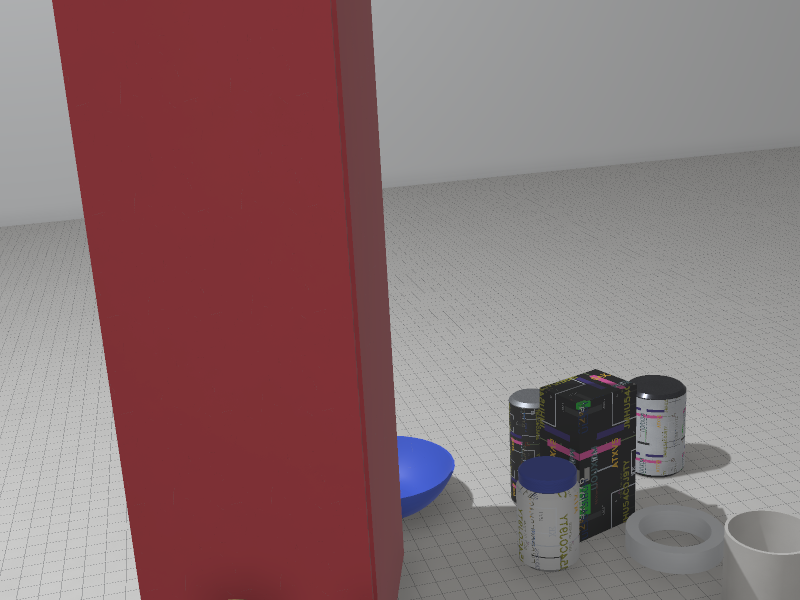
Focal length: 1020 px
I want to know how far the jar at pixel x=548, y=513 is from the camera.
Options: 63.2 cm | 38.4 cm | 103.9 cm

103.9 cm

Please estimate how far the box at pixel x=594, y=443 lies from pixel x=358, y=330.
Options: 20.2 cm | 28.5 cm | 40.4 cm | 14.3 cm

40.4 cm

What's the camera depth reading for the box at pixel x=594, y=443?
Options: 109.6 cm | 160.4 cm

109.6 cm

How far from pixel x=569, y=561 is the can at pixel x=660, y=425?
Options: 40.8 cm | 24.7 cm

24.7 cm

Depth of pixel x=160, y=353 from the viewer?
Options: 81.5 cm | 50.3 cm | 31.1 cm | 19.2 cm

81.5 cm

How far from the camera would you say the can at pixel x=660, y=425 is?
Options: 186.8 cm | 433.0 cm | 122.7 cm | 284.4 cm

122.7 cm

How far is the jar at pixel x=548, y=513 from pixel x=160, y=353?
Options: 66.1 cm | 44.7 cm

44.7 cm

